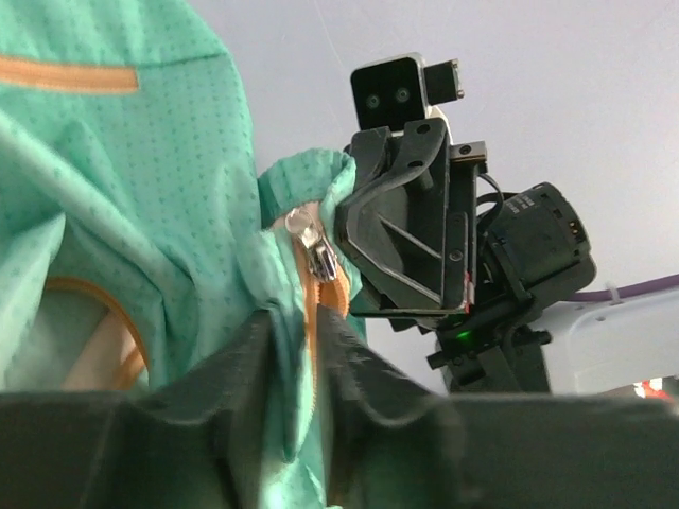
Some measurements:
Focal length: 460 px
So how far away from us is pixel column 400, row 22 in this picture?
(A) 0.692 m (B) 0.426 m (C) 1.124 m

(B)

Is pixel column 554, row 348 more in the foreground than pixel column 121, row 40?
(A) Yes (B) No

(B)

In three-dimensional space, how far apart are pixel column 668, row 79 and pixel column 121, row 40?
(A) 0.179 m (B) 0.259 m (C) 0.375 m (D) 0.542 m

(D)

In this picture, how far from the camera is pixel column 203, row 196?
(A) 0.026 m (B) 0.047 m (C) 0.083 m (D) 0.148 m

(D)

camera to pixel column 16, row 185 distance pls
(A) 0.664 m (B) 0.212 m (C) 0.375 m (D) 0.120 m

(D)

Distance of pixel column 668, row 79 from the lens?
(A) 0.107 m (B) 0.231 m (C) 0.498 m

(C)

